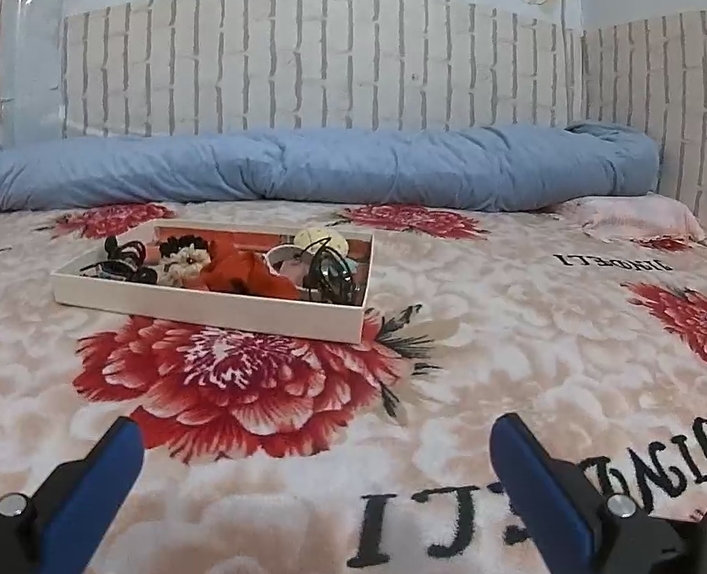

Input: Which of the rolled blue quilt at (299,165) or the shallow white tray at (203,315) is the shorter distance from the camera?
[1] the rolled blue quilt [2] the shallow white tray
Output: [2]
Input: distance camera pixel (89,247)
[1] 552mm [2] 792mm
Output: [1]
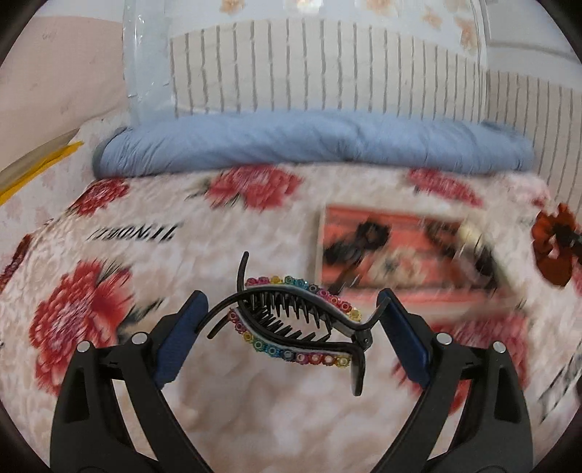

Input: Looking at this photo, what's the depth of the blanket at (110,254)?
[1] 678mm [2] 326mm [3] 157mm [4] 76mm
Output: [2]
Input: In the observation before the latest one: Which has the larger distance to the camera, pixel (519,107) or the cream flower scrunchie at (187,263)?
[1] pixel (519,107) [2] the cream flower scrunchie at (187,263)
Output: [1]
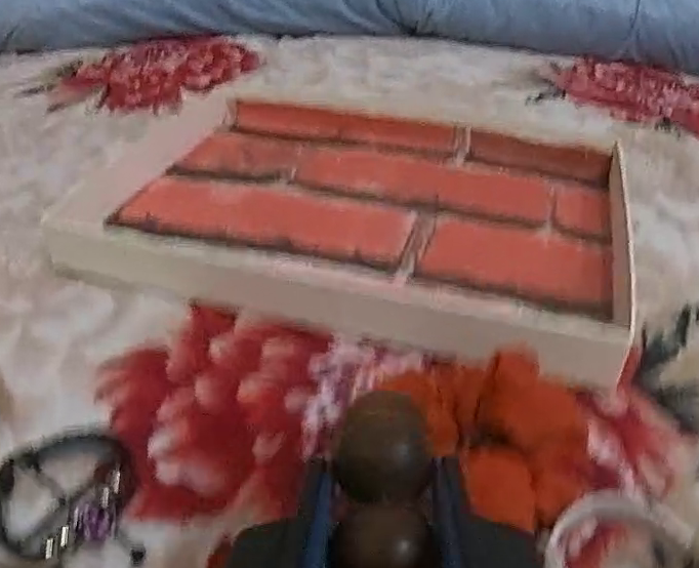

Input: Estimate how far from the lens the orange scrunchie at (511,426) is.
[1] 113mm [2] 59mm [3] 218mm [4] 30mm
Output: [3]
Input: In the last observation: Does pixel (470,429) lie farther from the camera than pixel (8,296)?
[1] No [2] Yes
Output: [1]
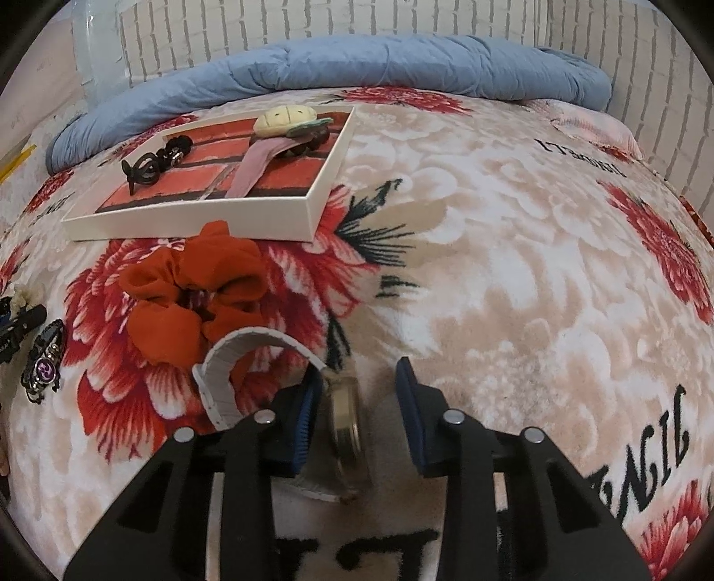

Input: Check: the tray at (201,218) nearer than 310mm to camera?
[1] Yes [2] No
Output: [1]
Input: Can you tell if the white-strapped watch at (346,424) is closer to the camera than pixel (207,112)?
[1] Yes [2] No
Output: [1]
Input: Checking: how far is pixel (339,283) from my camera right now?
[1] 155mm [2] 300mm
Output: [1]
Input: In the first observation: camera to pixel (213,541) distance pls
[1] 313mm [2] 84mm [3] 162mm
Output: [3]
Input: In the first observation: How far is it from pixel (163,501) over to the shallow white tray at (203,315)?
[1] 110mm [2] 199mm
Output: [2]
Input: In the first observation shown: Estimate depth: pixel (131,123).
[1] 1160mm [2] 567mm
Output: [1]
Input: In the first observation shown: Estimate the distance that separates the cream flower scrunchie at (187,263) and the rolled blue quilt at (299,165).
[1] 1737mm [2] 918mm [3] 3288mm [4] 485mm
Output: [4]
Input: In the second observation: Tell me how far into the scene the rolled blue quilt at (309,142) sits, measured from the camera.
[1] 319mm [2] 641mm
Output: [2]
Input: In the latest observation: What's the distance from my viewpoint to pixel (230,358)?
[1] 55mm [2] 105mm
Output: [2]
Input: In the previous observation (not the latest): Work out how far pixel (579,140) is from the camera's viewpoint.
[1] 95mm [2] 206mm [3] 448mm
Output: [3]
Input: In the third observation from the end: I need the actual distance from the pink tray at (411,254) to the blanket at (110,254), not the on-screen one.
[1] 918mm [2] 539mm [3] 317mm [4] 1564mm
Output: [2]
